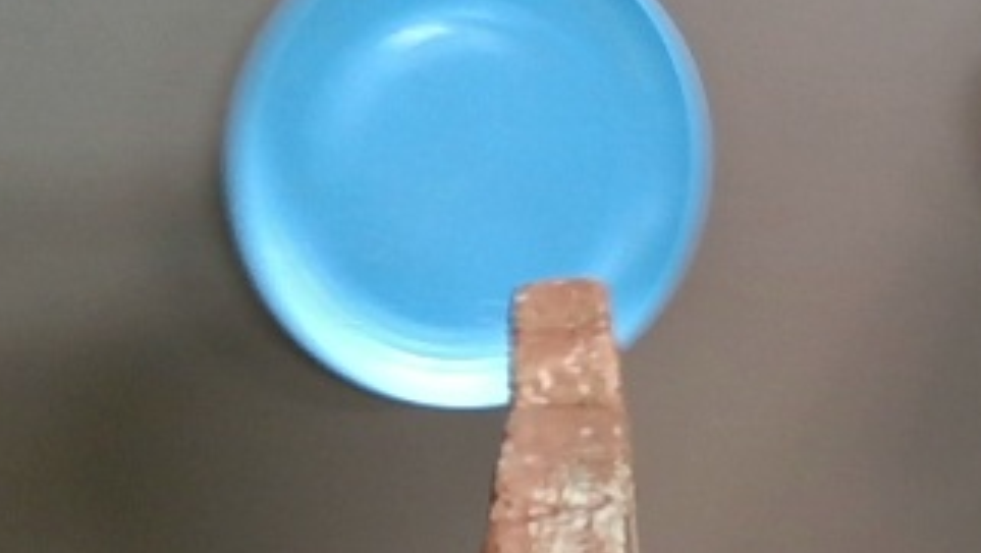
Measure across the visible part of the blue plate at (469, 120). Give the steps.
True span ≈ 20.1 cm
Opposite edges: (227, 160), (707, 160)
Span in the image = 707 − 227 = 480 px
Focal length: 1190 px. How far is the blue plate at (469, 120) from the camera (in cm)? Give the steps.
Depth = focal length × true span / span in the image = 1190 × 20.1 / 480 = 49.8 cm
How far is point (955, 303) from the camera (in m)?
0.66
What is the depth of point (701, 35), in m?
0.53
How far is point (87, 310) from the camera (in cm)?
44.6
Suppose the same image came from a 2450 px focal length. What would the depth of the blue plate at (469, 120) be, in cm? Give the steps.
Depth = focal length × true span / span in the image = 2450 × 20.1 / 480 = 102.6 cm
